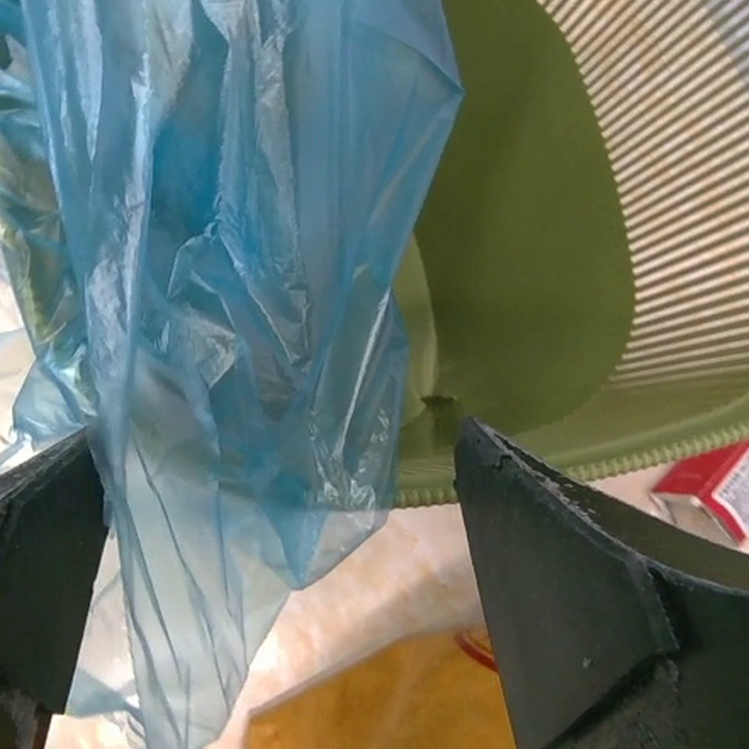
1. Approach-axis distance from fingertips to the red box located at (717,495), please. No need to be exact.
Around 0.12 m forward.
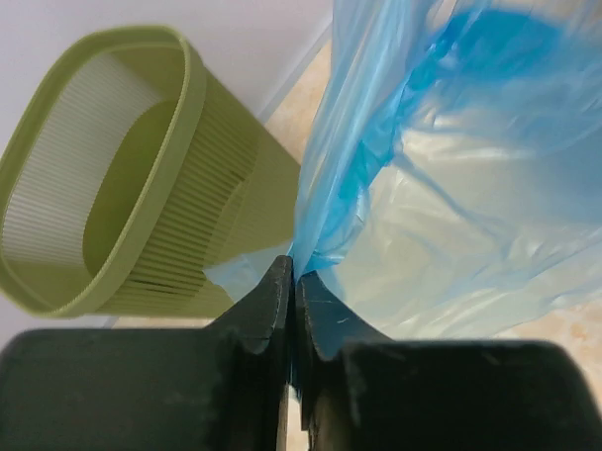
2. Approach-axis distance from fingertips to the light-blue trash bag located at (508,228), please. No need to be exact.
Around 0.16 m forward.
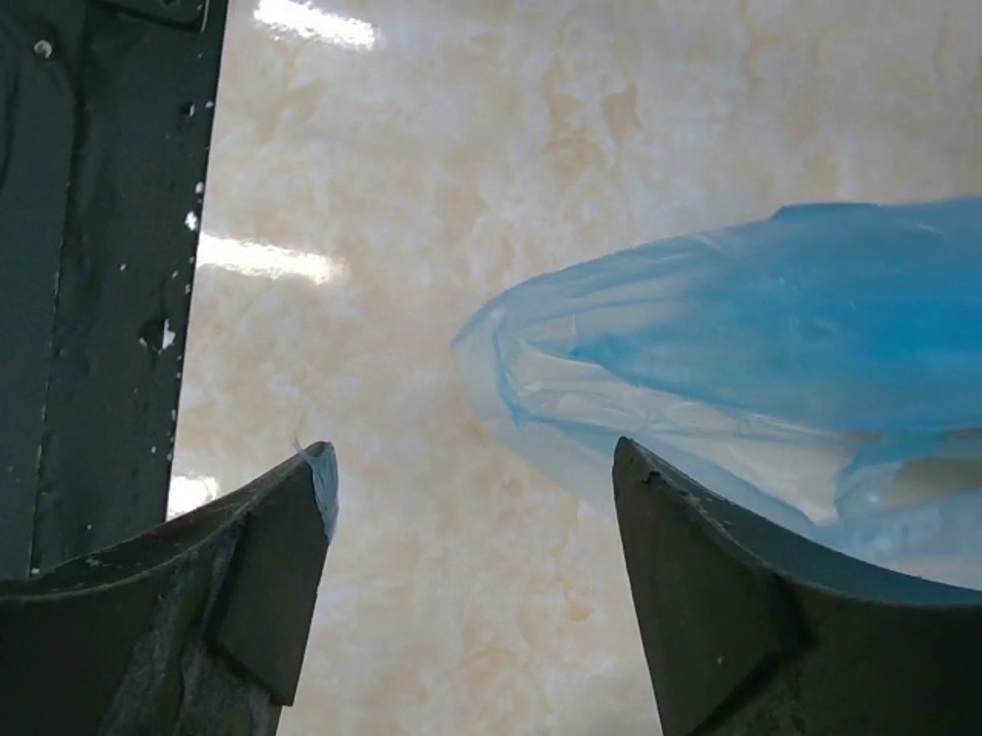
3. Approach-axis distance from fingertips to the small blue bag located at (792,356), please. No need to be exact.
Around 0.21 m forward.
